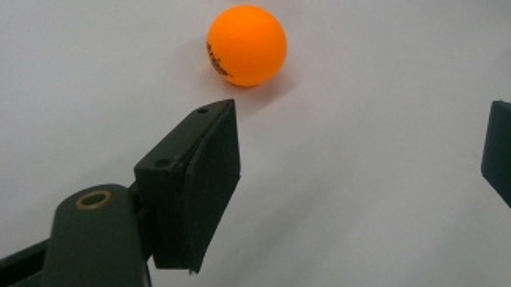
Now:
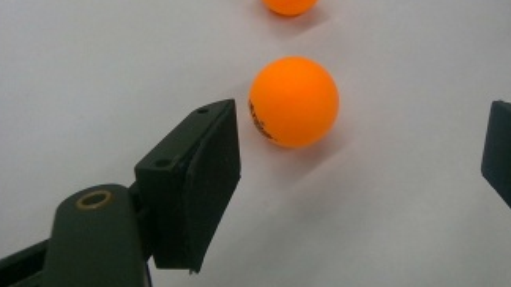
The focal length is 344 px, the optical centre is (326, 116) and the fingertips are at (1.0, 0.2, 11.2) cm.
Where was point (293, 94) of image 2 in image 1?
[246, 34]
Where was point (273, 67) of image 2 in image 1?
[229, 12]
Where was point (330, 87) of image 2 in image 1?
[279, 31]
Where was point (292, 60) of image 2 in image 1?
[246, 8]
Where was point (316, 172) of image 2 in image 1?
[269, 110]
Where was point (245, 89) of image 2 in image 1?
[204, 34]
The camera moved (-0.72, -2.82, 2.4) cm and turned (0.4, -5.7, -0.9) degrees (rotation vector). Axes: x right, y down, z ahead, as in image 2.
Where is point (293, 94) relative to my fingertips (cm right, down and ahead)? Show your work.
Same point in image 1: (246, 34)
Lens distortion: small
Without the rotation = (246, 34) rotated by (-0.4, 5.7, 0.9) degrees = (283, 37)
Disparity in y = 37 - 94 = -57 px
Pixels from centre = 37 - 116 = -79 px
Depth = (focal length * move down - pixels from centre * move ahead) / disparity = (344 * (-2.82) - (-79) * 2.4) / (-57) = (-970.08 - (-189.6)) / (-57) = -780.48 / (-57) = 13.7 cm
Right of the camera = (x - centre x) * depth / focal length = (293 - 326) * 13.7 / 344 = -1.3 cm
Down from the camera = (y - centre y) * depth / focal length = (94 - 116) * 13.7 / 344 = -0.9 cm
From the fingertips = (right, down, depth) - fingertips = (-1.3, -0.9, 13.7) - (1.0, 0.2, 11.2) = (-2.3, -1.1, 2.5) cm
Between the fingers? no
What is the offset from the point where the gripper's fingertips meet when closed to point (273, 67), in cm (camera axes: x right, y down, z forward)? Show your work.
Same point in image 1: (229, 12)
Lens distortion: small
Without the rotation = (229, 12) rotated by (-0.4, 5.7, 0.9) degrees = (267, 16)
Disparity in y = 16 - 67 = -51 px
Pixels from centre = 16 - 116 = -100 px
Depth = (focal length * move down - pixels from centre * move ahead) / disparity = (344 * (-2.82) - (-100) * 2.4) / (-51) = (-970.08 - (-240)) / (-51) = -730.08 / (-51) = 14.3 cm
Right of the camera = (x - centre x) * depth / focal length = (273 - 326) * 14.3 / 344 = -2.2 cm
Down from the camera = (y - centre y) * depth / focal length = (67 - 116) * 14.3 / 344 = -2.0 cm
From the fingertips = (right, down, depth) - fingertips = (-2.2, -2.0, 14.3) - (1.0, 0.2, 11.2) = (-3.2, -2.2, 3.1) cm
Between the fingers? no
